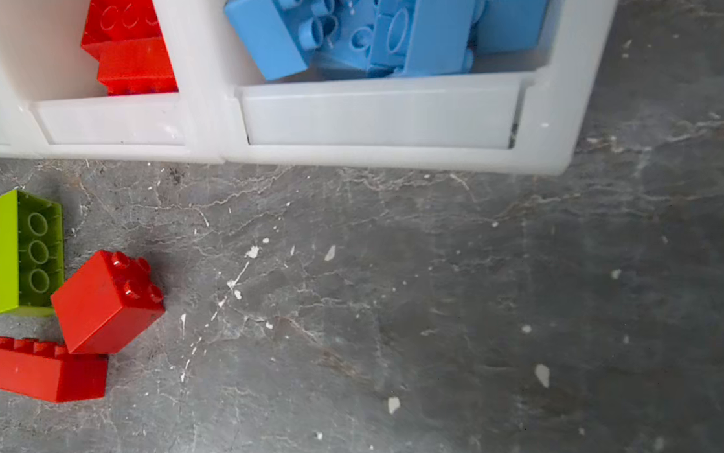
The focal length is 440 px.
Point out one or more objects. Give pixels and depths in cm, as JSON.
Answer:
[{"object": "green lego", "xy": [24, 251], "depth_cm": 20.0}]

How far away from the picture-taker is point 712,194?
0.168 metres

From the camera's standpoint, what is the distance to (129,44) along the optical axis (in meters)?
0.197

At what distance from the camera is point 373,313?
18.0 centimetres

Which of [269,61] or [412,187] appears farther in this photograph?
[412,187]

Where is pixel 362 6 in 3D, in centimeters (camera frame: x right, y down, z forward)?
(-0.2, -7.9, 18.3)

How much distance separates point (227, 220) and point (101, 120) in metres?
0.073

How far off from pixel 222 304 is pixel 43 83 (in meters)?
0.141

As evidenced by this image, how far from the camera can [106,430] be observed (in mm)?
194

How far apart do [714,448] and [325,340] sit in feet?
0.395

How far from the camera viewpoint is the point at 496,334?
170 millimetres

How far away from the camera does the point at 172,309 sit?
0.200 m

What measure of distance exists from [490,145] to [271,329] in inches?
4.24

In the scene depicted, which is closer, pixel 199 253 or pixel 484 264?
pixel 484 264

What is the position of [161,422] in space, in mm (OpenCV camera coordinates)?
(-96, 89, 189)

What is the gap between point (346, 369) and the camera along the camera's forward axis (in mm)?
177

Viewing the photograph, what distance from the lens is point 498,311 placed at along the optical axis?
0.172 m

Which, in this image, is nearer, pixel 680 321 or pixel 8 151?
pixel 680 321
